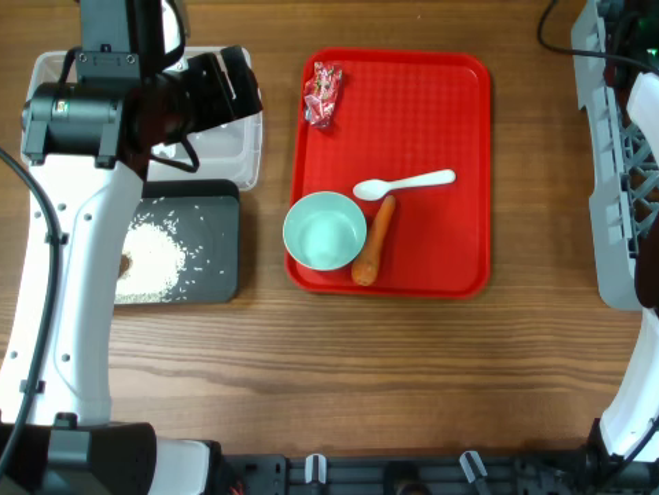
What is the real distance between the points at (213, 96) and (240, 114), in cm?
3.4
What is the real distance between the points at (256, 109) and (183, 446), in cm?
34.3
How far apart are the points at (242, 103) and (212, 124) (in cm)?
3.7
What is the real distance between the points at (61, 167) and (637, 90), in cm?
54.9
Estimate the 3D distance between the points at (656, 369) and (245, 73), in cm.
48.9
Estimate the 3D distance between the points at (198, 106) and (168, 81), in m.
0.04
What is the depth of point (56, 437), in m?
0.38
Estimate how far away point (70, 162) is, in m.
0.43
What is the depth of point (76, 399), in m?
0.39
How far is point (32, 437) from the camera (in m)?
0.45
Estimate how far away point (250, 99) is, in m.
0.62
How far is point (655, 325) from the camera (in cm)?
57.5
